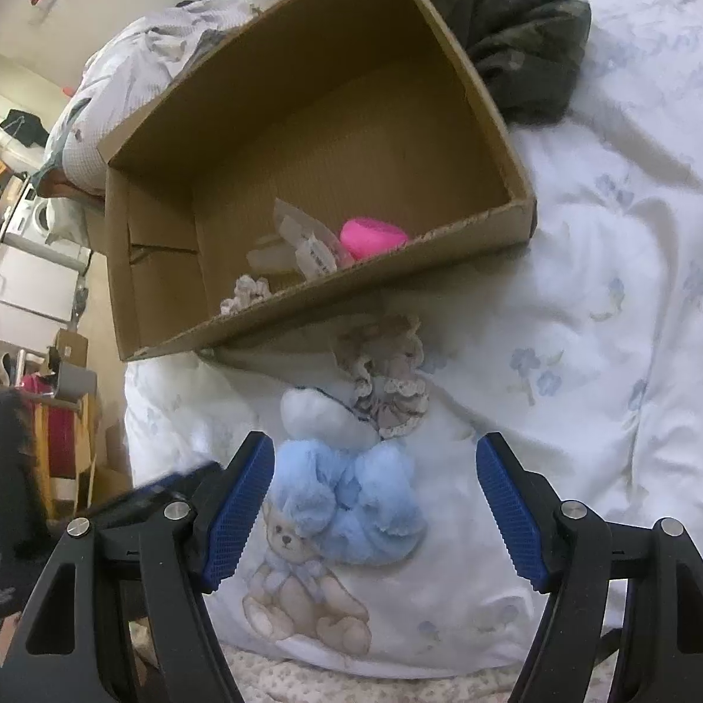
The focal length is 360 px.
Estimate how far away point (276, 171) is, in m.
0.269
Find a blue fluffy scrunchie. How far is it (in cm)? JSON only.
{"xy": [348, 498], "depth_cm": 17.7}
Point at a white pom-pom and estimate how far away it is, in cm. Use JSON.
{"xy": [322, 417], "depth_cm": 17.7}
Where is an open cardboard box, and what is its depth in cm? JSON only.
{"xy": [285, 73], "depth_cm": 20.7}
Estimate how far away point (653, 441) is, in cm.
13.9
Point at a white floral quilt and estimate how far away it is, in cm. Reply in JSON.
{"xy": [675, 232], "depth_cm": 14.3}
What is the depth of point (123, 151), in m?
0.215
